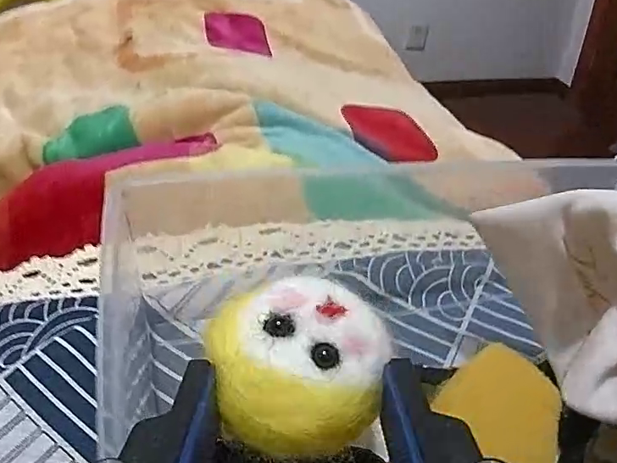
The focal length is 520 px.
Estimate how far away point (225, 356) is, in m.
0.12
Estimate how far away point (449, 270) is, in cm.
25.7
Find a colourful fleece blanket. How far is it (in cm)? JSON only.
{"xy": [133, 94], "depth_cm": 49.4}
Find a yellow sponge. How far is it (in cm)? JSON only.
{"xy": [497, 412], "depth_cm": 12.1}
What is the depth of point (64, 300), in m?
0.22
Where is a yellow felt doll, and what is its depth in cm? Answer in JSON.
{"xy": [295, 365], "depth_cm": 11.1}
